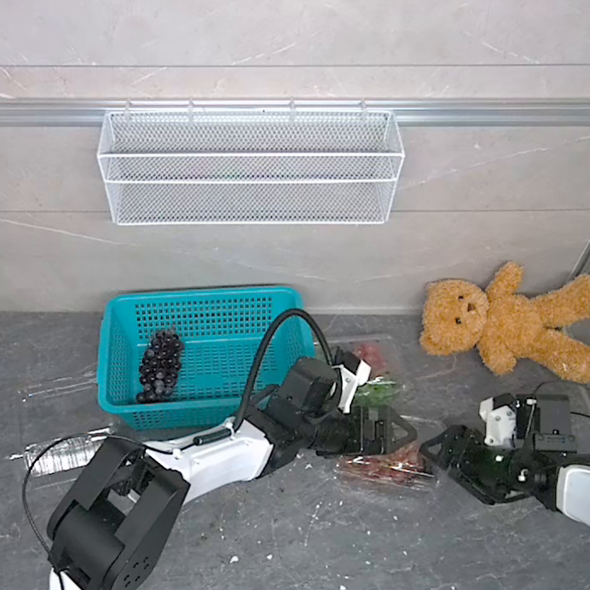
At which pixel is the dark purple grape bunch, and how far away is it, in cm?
(159, 367), 110.7 cm
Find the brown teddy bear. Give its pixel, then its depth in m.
(500, 319), 1.127 m
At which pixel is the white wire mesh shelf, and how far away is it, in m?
(155, 176), 0.900 m
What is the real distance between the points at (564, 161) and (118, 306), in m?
0.79
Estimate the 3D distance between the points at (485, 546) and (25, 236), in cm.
92.8
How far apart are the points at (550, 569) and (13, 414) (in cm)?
88.5
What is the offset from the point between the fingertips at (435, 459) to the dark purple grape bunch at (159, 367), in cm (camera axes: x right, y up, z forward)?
-44.2, 14.2, 16.0
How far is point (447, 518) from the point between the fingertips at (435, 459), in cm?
9.7
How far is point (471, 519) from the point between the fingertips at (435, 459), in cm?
11.3
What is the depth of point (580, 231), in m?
1.12
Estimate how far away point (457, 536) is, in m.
0.94
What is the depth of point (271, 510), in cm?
97.0
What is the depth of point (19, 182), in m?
1.04
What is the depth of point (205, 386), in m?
1.11
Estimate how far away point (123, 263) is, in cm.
116.3
